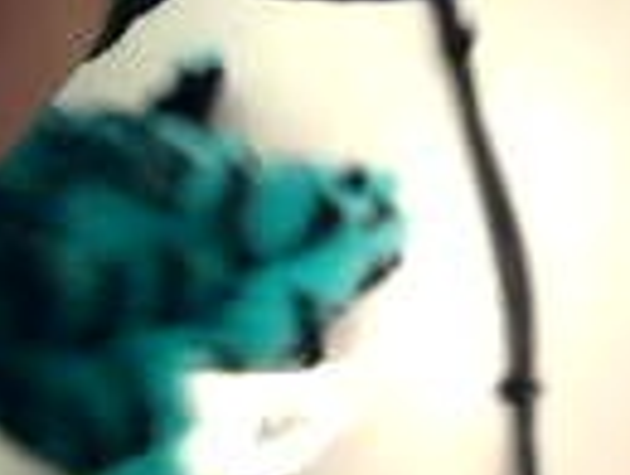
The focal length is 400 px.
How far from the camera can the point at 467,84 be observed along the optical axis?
133mm

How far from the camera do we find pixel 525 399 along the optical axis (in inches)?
5.10

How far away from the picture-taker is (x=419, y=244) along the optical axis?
0.449 ft

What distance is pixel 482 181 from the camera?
5.31 inches

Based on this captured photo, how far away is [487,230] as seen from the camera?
0.447 ft

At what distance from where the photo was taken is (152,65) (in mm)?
143

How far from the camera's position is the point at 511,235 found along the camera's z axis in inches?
5.20

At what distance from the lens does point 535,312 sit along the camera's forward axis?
0.435ft
